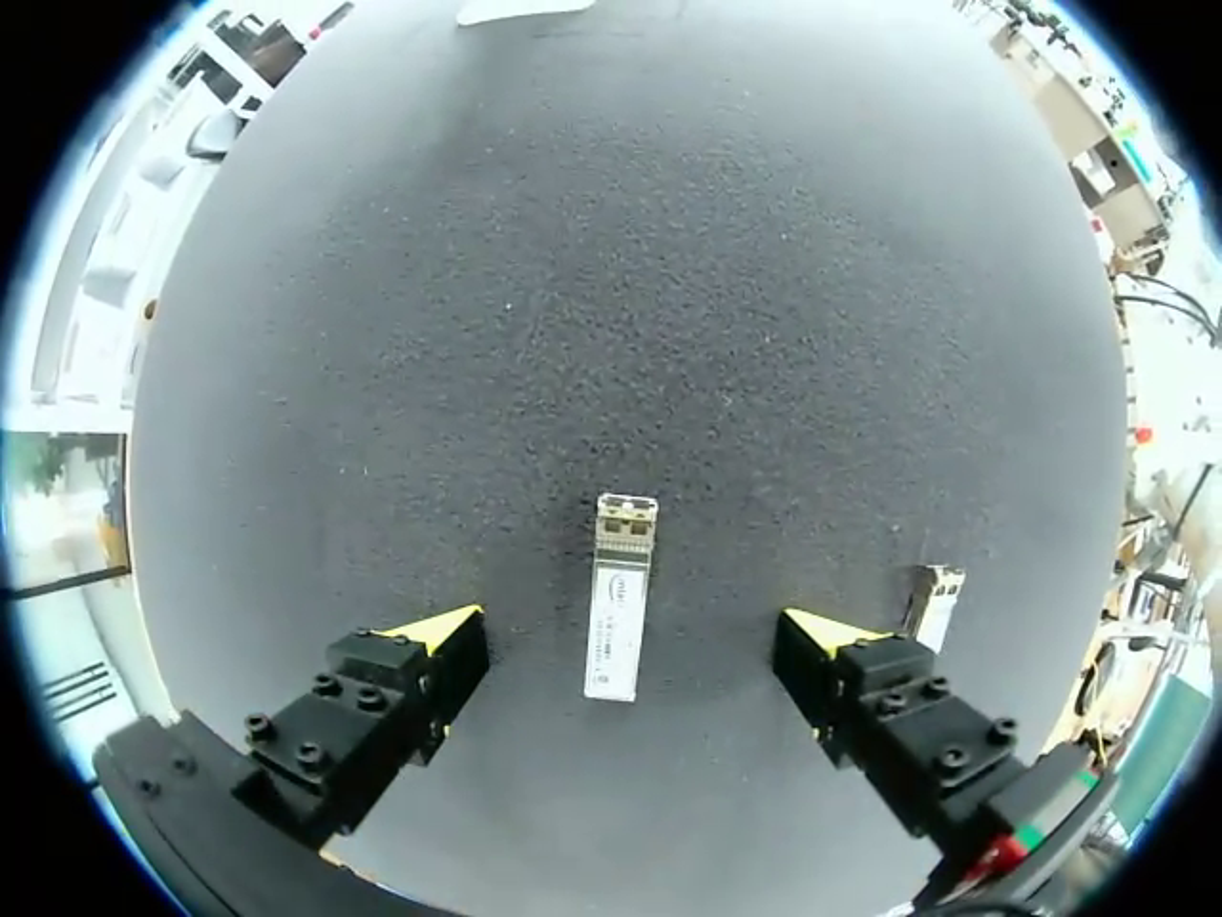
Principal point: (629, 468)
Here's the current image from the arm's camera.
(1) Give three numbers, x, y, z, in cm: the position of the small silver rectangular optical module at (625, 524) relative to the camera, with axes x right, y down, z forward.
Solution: (-0.1, 1.3, 9.2)
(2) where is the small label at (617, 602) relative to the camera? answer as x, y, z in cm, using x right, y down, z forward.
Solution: (-0.3, 3.3, 9.3)
